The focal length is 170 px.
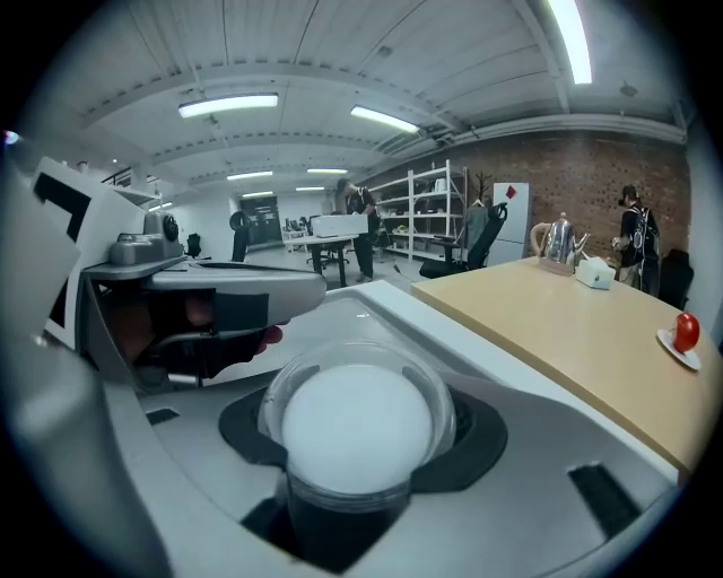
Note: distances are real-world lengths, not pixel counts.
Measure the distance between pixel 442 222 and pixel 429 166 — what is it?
4.591 feet

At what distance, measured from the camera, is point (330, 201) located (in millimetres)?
5985

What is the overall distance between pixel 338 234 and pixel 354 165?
14.240 ft

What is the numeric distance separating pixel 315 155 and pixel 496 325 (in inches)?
205.17

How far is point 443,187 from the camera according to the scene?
2.714m

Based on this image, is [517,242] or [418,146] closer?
[517,242]

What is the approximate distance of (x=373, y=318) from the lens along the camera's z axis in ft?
0.791

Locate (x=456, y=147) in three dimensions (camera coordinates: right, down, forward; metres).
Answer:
(1.942, -2.778, 2.625)

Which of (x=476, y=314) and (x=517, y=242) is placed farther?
(x=517, y=242)

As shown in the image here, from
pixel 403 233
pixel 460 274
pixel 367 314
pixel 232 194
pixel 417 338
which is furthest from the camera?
pixel 232 194

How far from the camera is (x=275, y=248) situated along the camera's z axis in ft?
20.714

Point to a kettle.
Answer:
[557,241]

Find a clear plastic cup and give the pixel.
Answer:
[357, 426]

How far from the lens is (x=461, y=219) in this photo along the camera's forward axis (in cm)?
298.4

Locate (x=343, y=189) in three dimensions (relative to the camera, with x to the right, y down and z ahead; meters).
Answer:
(-0.231, -1.319, 2.172)

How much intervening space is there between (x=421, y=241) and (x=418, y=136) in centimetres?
233.4

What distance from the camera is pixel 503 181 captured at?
7.103 feet

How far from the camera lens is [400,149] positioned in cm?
326.2

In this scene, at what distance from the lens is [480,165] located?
2.395 m
